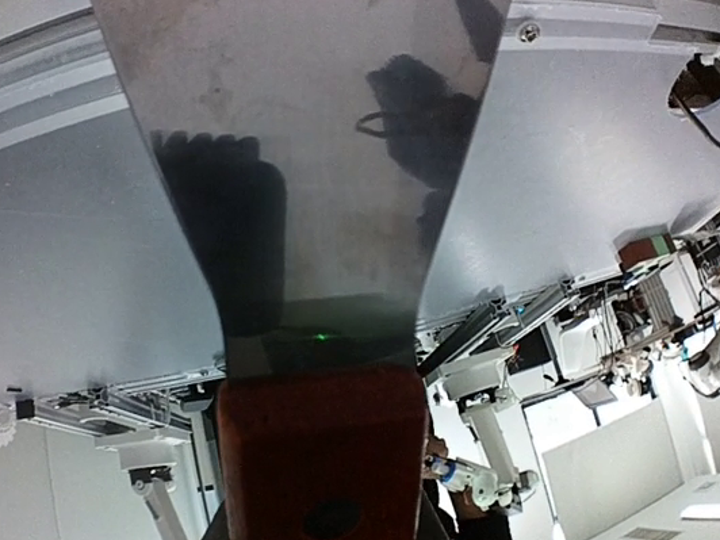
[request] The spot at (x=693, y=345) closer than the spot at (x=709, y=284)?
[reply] nope
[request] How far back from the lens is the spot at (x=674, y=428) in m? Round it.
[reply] 4.5 m
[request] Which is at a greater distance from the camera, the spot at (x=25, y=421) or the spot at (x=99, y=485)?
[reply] the spot at (x=99, y=485)
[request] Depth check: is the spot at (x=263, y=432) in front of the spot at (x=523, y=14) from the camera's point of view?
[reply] yep
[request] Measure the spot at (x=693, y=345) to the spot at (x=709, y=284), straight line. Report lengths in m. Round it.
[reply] 1.0 m
